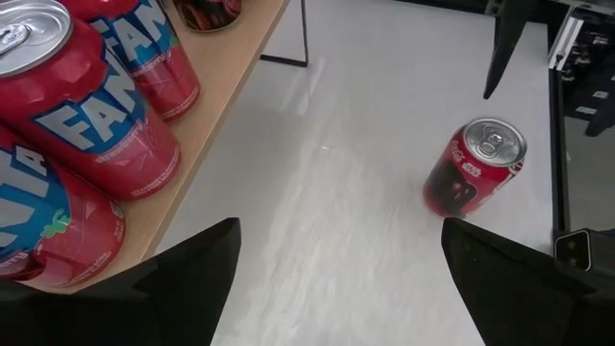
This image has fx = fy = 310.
Check which of point (421, 164) and point (86, 106) is farther from the camera.
Answer: point (421, 164)
How far does point (375, 68) lie from the point of view of this shot, in centimetres? Round it. Just the number.
Answer: 49
How far is point (92, 131) from where the picture was taken, in centimetres? Round it. Just the number.
Answer: 16
Depth-wise, which is further back, point (276, 58) or point (370, 195)?
Answer: point (276, 58)
What's the distance from my viewpoint to point (511, 42), in centimetres? Round it. Just the number.
Answer: 23
What's the as-the-crow-flies distance from point (370, 195) to point (511, 42), in centimetres? Round it. Just the number.
Answer: 21
